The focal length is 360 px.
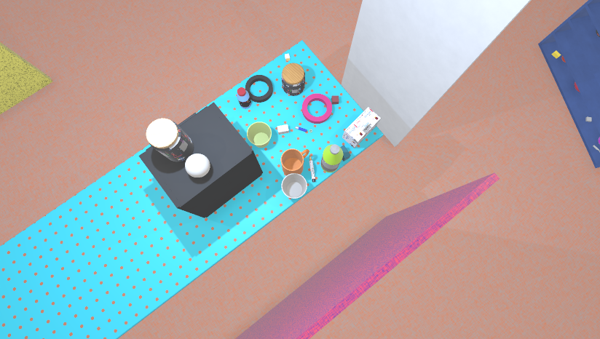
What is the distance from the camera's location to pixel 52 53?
7.724 feet

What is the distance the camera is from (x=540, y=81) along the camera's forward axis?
2324mm

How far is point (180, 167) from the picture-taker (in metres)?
1.023

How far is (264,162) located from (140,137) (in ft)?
4.100

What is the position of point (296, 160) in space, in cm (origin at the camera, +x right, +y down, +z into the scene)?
(-1.2, -3.4, 133.4)

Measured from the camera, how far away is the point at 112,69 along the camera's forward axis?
233.0cm

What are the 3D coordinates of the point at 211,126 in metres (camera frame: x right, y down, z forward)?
(-0.259, -0.125, 1.051)

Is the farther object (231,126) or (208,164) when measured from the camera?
(231,126)

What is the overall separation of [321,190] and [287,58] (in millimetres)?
945

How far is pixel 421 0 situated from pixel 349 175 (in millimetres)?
1135

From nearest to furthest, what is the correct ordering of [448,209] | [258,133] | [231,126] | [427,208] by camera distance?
[448,209]
[231,126]
[427,208]
[258,133]

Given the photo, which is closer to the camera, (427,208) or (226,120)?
(226,120)

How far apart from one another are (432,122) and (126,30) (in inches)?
82.73

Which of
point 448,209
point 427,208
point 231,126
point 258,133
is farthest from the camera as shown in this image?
point 258,133

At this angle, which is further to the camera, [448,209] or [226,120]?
[226,120]

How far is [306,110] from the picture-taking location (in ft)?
4.455

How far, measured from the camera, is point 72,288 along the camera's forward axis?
1.234m

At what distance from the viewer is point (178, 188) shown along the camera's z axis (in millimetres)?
1010

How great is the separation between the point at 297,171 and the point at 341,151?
0.553 ft

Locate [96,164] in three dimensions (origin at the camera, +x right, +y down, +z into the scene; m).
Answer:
(-1.239, -0.034, 2.188)

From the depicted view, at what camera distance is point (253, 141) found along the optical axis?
52.40 inches

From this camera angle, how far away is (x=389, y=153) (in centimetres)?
221.1

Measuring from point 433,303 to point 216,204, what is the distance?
144.4 cm
